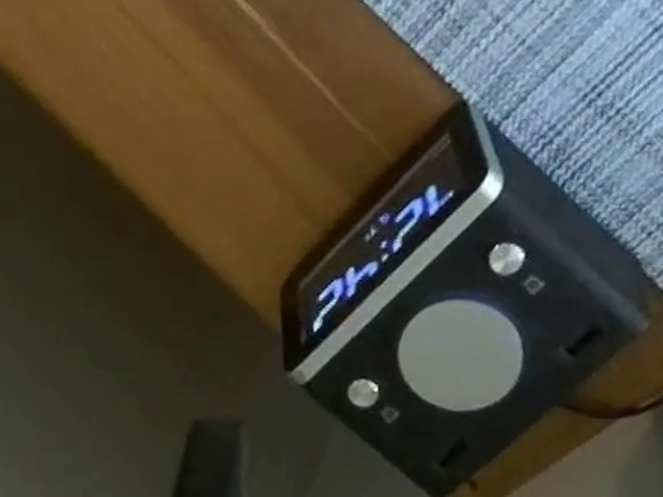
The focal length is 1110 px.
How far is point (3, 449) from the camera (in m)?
0.625
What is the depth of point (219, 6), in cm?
37.9
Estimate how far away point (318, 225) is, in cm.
40.7
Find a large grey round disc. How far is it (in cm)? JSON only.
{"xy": [460, 345], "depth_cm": 34.4}
